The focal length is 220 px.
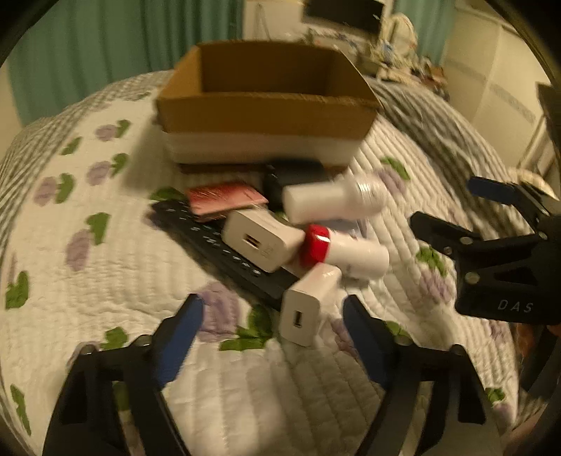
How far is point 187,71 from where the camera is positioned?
0.656ft

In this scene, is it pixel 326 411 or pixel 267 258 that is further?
pixel 267 258

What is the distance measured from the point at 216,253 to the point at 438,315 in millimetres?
213

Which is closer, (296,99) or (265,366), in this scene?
(265,366)

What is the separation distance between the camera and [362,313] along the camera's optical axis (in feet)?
0.296

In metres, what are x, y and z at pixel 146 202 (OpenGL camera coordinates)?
(-0.133, 0.040, -0.197)

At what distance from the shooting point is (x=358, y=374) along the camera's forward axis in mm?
111

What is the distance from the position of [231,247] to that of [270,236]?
33 millimetres

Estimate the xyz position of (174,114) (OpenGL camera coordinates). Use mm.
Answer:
(-87, 112, -154)

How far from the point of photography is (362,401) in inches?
3.70

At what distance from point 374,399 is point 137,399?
12.4cm

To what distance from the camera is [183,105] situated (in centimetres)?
14.8

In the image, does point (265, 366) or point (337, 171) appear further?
point (337, 171)

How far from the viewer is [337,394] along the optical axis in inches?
4.00

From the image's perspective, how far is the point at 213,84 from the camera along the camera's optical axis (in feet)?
0.913

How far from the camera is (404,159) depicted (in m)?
0.255

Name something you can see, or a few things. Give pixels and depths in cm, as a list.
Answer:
- white cylinder (329, 204): 17.5 cm
- white floral quilt (105, 280): 14.1 cm
- red cap (317, 244): 16.2 cm
- pink case (224, 202): 18.6 cm
- black remote (224, 249): 16.0 cm
- open cardboard box (266, 104): 15.5 cm

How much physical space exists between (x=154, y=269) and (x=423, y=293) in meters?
0.245
